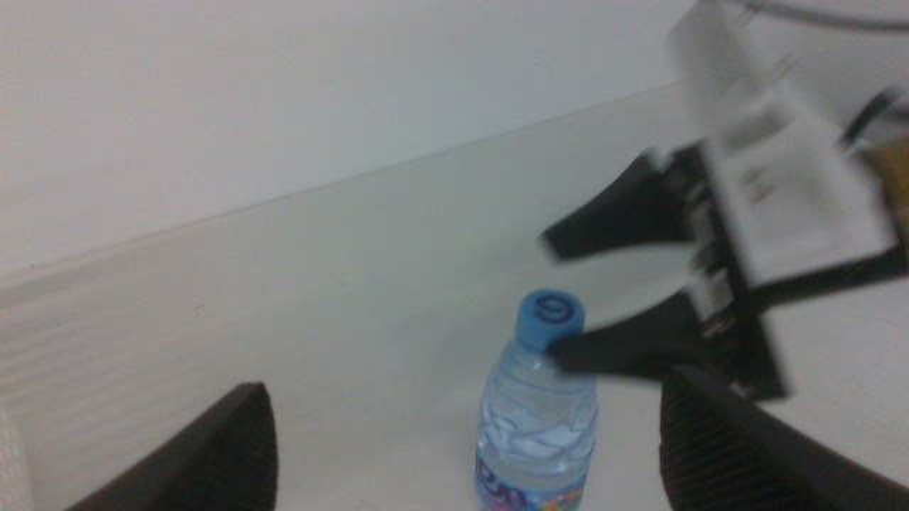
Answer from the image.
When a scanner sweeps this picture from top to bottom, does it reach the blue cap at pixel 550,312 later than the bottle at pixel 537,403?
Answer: no
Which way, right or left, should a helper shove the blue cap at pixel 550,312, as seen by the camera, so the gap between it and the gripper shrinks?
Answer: left
